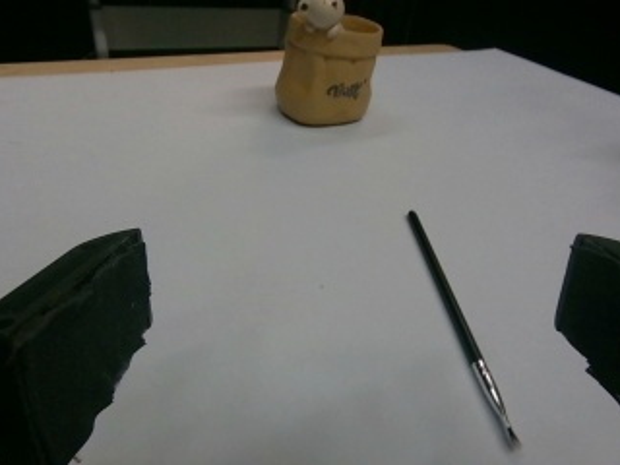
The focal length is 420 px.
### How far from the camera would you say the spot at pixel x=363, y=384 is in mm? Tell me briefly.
The spot at pixel x=363, y=384 appears at a camera distance of 171 millimetres.

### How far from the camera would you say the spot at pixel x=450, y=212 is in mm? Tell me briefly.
The spot at pixel x=450, y=212 appears at a camera distance of 285 millimetres.

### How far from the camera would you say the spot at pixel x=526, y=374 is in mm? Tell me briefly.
The spot at pixel x=526, y=374 appears at a camera distance of 186 millimetres.

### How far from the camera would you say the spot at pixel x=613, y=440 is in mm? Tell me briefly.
The spot at pixel x=613, y=440 appears at a camera distance of 166 millimetres.

